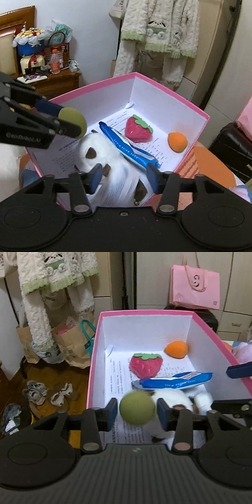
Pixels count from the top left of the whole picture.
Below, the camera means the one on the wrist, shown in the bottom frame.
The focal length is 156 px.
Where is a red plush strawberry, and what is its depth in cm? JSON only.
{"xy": [146, 367], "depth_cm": 29.0}
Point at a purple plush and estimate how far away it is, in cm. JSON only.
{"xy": [246, 351], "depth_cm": 30.4}
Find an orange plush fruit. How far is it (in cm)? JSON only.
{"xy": [177, 349], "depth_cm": 34.6}
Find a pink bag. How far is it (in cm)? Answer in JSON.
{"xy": [194, 288], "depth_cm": 80.7}
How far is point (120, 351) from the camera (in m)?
0.360
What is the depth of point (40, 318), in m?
0.645
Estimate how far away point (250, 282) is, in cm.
81.5
